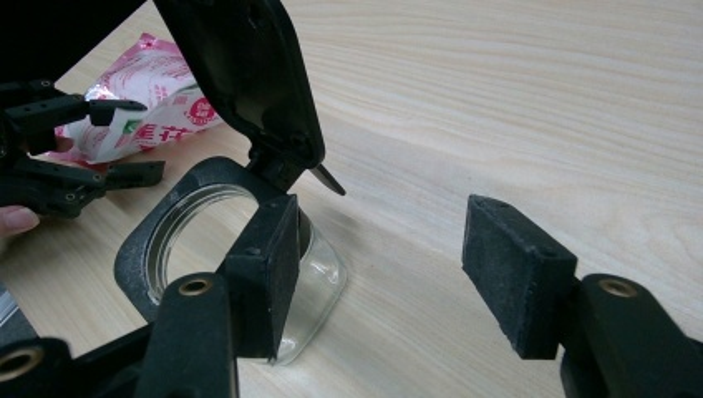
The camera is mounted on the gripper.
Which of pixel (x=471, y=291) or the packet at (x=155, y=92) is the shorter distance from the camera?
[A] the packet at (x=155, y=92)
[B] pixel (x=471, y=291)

B

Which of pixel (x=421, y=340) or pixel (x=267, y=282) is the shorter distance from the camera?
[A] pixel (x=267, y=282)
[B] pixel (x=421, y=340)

A

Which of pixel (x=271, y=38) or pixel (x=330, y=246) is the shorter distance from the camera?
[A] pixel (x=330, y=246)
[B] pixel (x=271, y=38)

B

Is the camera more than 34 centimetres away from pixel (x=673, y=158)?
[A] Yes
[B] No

B

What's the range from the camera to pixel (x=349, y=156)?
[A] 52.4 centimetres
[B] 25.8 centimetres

B

